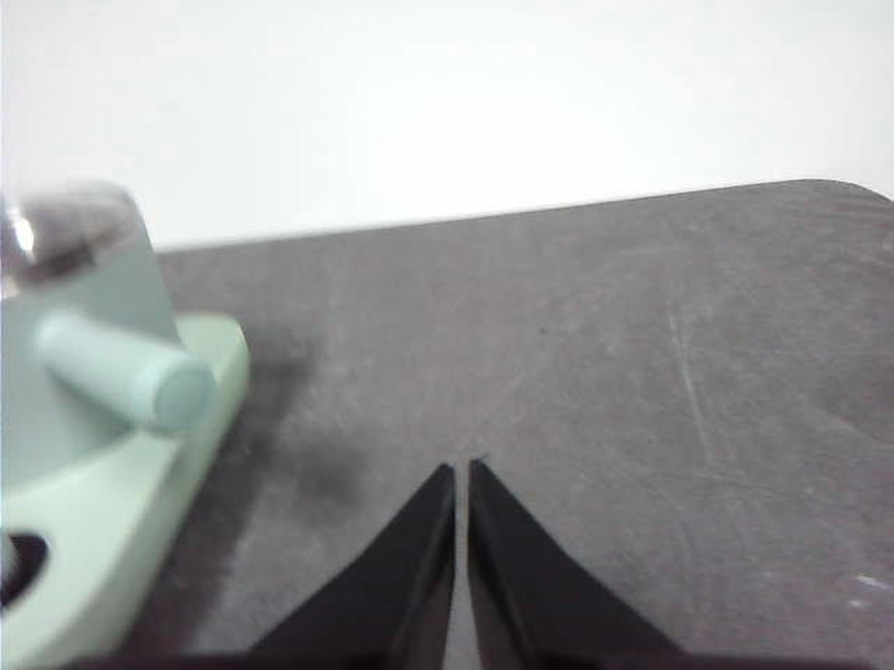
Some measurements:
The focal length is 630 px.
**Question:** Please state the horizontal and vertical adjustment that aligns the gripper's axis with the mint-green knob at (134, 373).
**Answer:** left: 4.5 in and down: 0.9 in

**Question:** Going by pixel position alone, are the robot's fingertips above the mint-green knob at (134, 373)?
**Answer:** no

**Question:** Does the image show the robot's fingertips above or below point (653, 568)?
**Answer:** above

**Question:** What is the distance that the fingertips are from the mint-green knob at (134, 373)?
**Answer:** 6.1 in

